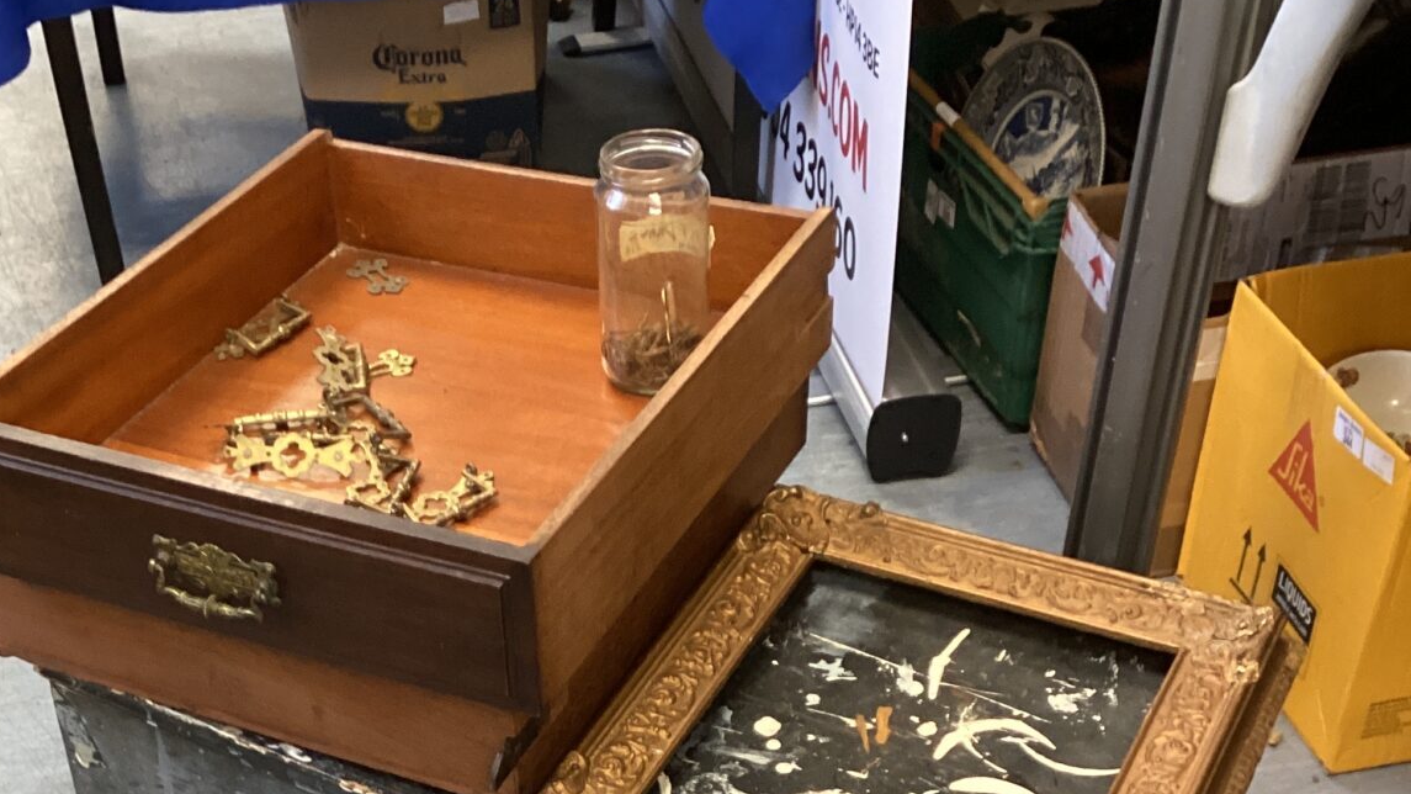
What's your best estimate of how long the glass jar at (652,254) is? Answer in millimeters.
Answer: close to 186 millimeters
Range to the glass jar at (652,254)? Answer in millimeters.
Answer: It's about 1887 millimeters away.
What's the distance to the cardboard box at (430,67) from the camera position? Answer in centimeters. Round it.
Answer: About 270 centimeters.
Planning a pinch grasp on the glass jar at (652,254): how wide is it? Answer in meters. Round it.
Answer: 0.08 meters or so.
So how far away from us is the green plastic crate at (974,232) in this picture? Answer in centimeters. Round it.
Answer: Around 243 centimeters.
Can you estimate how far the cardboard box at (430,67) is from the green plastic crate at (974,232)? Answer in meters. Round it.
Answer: About 0.61 meters, straight-line.
